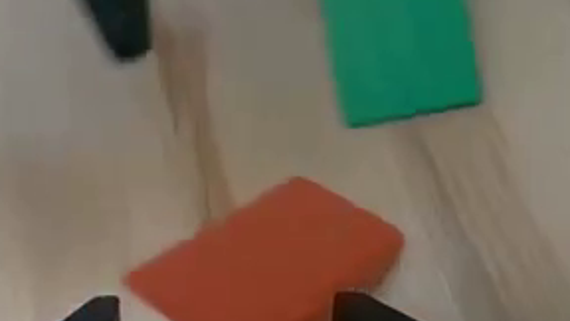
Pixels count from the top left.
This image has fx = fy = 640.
which one closer to camera, the surface at x=97, y=104 or the orange-red wedge at pixel x=272, y=280?
The orange-red wedge at pixel x=272, y=280
What's the distance to the surface at x=153, y=165 from the camera position? No need to be exact.
167 mm
The surface at x=6, y=42 vs the surface at x=149, y=187: how much deeper into the scene is the first? No need to be exact.
30 mm
How far back from the lens is the surface at x=515, y=74? No need to be exact.
160 mm
Find the depth of the surface at x=210, y=213. No need to be exact.
159 mm
